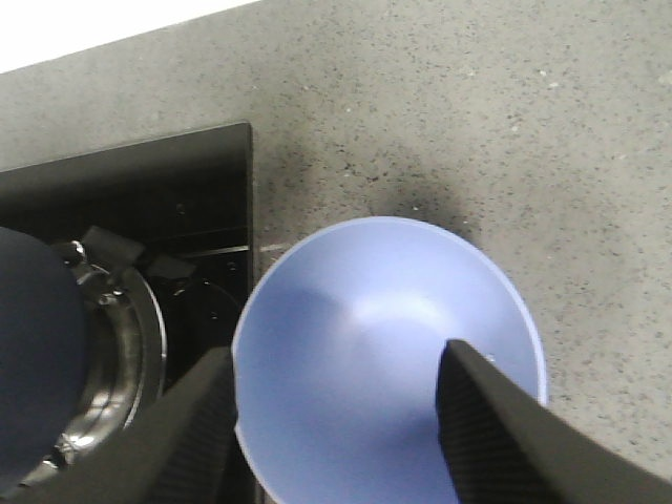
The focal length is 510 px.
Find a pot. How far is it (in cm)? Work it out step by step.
Pixel: (32, 356)
Edges: (44, 244), (44, 457)
Span in pixels = 457 - 244 = 213 px
Actual span: about 11.8 cm
Depth = focal length * actual span / span in pixels = 510 * 11.8 / 213 = 28.3 cm
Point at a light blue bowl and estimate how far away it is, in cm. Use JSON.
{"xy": [389, 356], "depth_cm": 30.2}
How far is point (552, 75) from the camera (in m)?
0.33
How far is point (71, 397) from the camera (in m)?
0.28
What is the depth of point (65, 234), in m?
0.41
